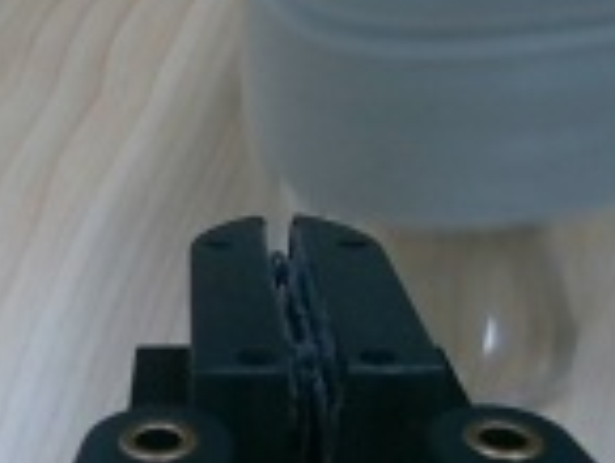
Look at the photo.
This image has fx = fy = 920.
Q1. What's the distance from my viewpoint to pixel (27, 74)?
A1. I'd estimate 28.9 centimeters.

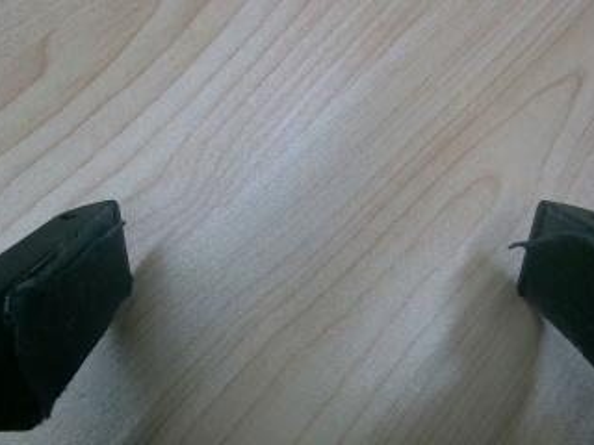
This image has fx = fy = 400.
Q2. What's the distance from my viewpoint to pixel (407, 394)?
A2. I'd estimate 8.9 centimeters.

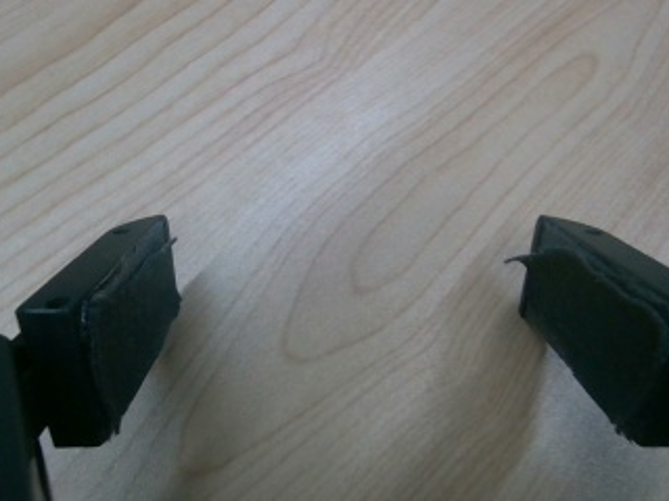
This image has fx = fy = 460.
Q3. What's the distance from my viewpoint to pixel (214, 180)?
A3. I'd estimate 11.8 centimeters.

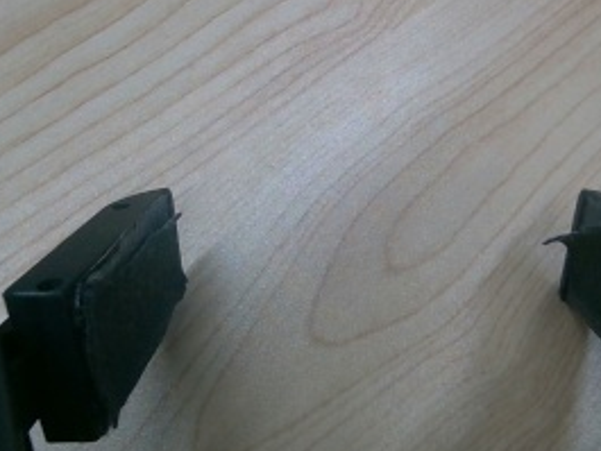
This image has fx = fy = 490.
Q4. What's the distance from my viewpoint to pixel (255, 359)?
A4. I'd estimate 10.0 centimeters.

